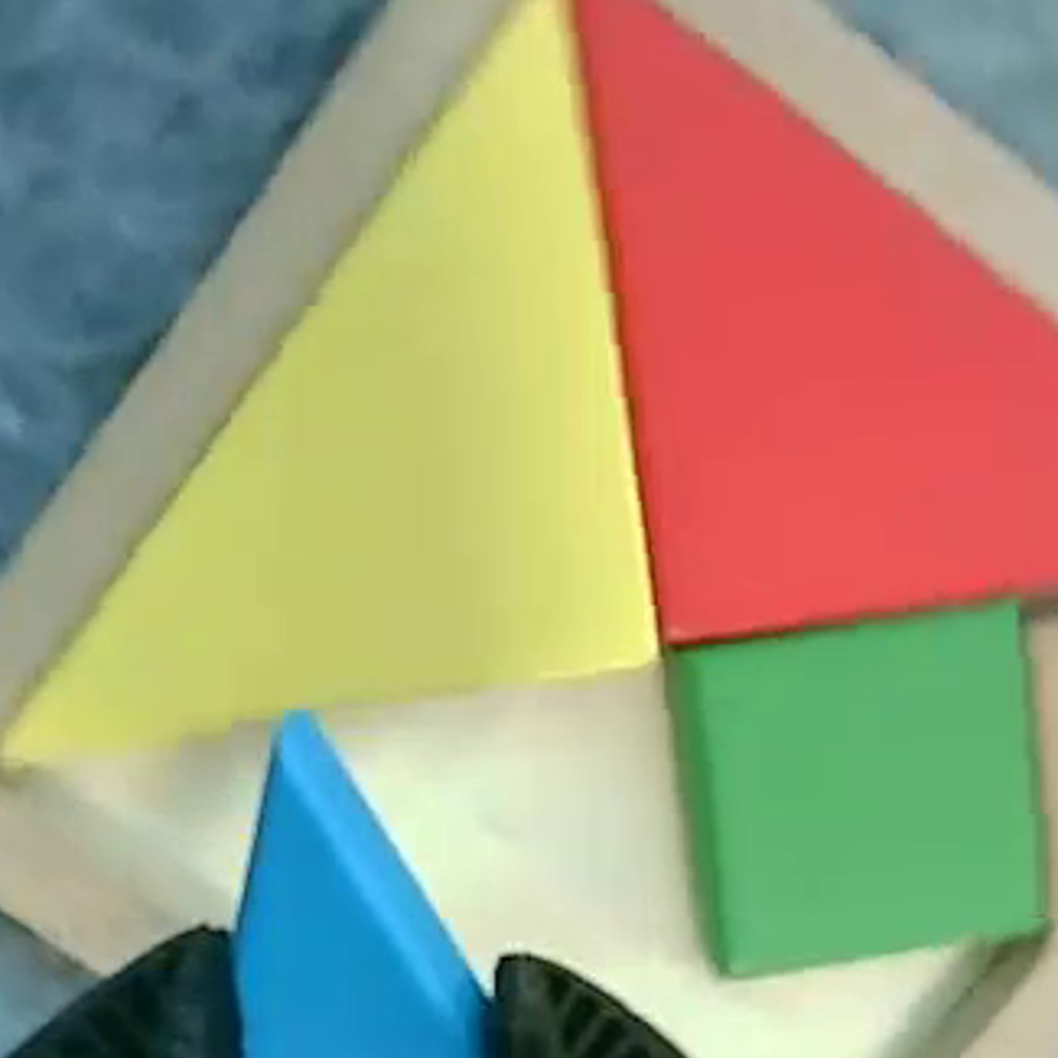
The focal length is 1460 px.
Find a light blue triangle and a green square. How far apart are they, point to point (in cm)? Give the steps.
Light blue triangle: pixel (330, 984), depth ≈ 11.4 cm
Green square: pixel (851, 782), depth ≈ 15.1 cm
Offset in the image plane ≈ 5.3 cm
Depth offset = 15.1 − 11.4 = 3.7 cm
Straight-line distance = √(offset in the image plane² + depth offset²) = √(5.3² + 3.7²) = 6.5 cm
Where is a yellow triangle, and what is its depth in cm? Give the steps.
Pixel: (372, 483)
Edge pixels: (270, 360), (655, 629)
Apparent size = √((655 − 270)² + (629 − 360)²) = 470 px
Real size ≈ 4.7 cm
Depth = focal length × real size / apparent size = 1460 × 4.7 / 470 = 14.6 cm
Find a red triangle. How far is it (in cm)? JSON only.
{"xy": [844, 356], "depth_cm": 14.5}
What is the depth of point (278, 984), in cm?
11.4
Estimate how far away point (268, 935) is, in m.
0.113
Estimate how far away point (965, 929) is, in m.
0.154
